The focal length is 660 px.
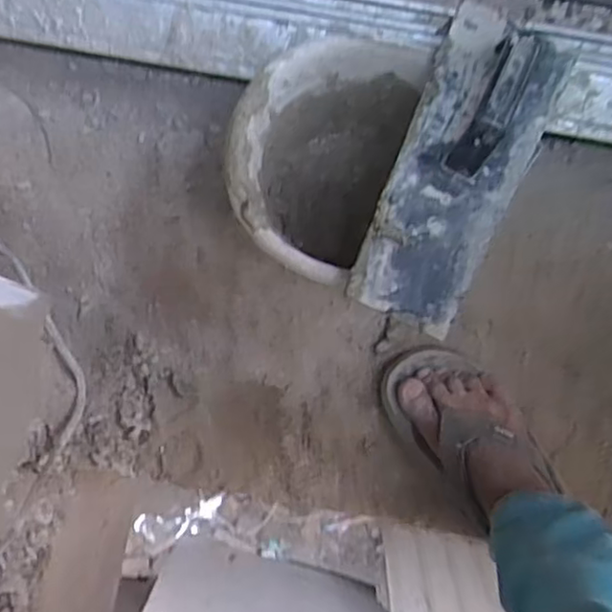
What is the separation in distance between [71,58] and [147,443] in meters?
0.453

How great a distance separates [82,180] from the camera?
0.742m

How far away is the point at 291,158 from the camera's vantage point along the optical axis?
0.710 metres

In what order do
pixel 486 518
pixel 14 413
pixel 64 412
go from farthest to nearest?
pixel 64 412, pixel 486 518, pixel 14 413

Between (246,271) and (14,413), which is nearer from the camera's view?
(14,413)

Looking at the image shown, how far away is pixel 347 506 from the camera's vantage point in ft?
2.239

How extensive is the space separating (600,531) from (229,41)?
548mm

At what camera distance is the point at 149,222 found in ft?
2.416

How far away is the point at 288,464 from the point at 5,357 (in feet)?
1.008

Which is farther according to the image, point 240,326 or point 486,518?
point 240,326

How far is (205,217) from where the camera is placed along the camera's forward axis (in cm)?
73.4

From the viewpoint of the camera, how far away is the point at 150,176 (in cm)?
74.1

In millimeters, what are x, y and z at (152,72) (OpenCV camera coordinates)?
(-178, -272, 753)

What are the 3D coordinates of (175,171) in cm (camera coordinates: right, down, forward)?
(-14.5, -15.0, 72.9)

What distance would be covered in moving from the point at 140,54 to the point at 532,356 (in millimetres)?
519

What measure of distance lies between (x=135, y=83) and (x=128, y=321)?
27.8cm

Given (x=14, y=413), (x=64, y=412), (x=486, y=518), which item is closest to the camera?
(x=14, y=413)

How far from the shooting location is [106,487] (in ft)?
2.890

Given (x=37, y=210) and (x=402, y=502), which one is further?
(x=37, y=210)

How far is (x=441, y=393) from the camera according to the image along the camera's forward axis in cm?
66.5

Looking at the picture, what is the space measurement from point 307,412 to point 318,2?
1.398 ft

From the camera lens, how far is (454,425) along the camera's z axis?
0.651 metres

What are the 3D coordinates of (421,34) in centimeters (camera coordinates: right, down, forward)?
(11.4, -26.7, 63.8)
